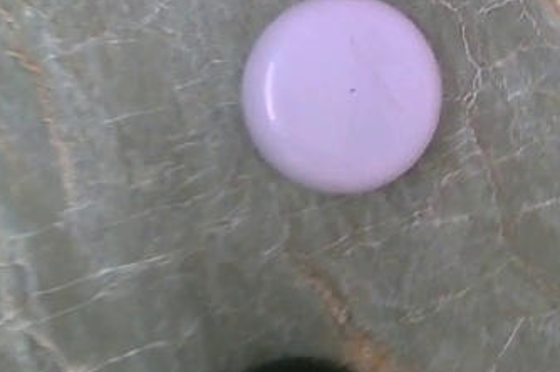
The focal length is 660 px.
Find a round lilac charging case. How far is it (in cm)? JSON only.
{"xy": [341, 77], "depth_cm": 15.4}
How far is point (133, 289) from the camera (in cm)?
16.5
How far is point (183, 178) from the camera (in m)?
0.168
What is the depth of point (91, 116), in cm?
16.6
